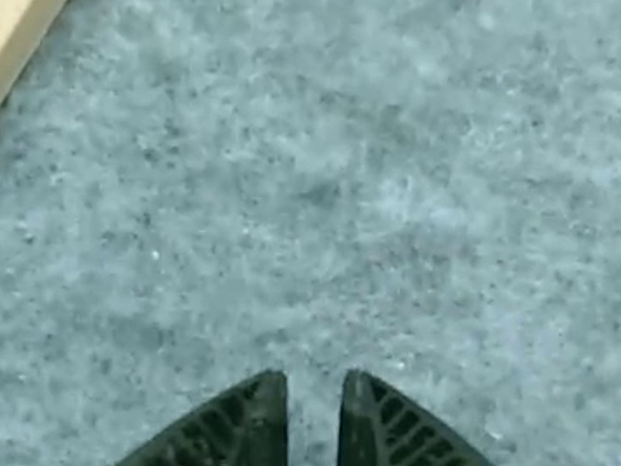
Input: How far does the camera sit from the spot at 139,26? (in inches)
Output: Roughly 5.9 inches from the viewpoint.
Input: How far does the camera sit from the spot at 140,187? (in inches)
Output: Roughly 5.7 inches from the viewpoint.
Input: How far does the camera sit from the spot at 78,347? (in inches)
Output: Roughly 5.5 inches from the viewpoint.
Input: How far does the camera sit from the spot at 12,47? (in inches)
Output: Roughly 5.7 inches from the viewpoint.
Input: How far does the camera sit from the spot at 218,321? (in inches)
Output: Roughly 5.4 inches from the viewpoint.
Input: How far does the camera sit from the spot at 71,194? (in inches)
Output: Roughly 5.7 inches from the viewpoint.
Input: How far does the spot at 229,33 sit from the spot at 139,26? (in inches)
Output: ~0.7 inches
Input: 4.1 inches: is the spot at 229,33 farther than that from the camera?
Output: Yep
